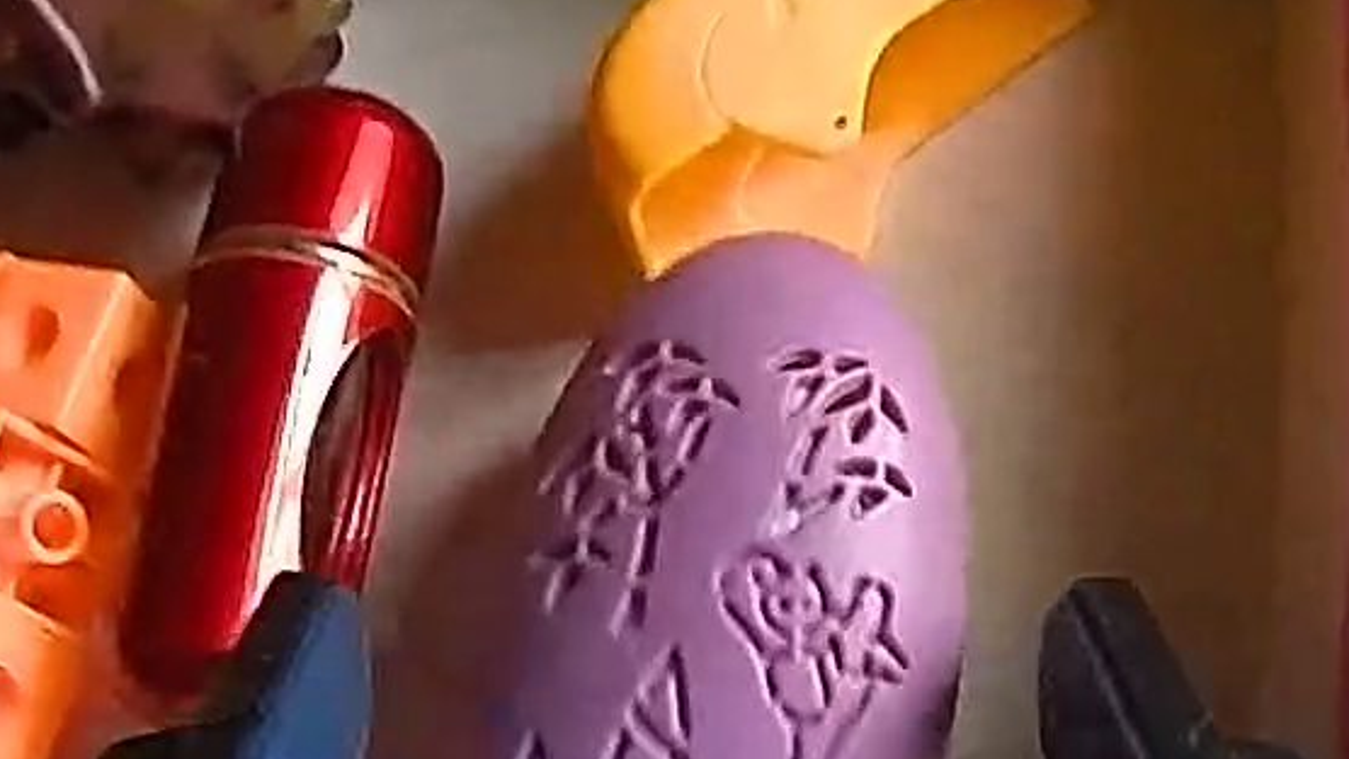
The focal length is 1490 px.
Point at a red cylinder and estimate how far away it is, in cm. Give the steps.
Location: (287, 374)
Opposite edges: (171, 380), (398, 421)
Apparent size = sqrt((398 - 171)^2 + (421 - 380)^2) = 231 px
Actual size ≈ 2.5 cm
Distance from the camera = focal length * actual size / apparent size = 1490 * 2.5 / 231 = 16.1 cm
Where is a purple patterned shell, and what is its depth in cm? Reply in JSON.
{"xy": [724, 665], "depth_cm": 11.7}
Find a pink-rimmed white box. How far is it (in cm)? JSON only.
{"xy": [1342, 71], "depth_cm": 14.0}
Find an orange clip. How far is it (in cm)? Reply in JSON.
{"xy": [833, 23], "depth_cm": 15.3}
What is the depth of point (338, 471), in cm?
14.8
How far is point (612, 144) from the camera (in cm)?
15.0
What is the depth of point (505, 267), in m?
0.176
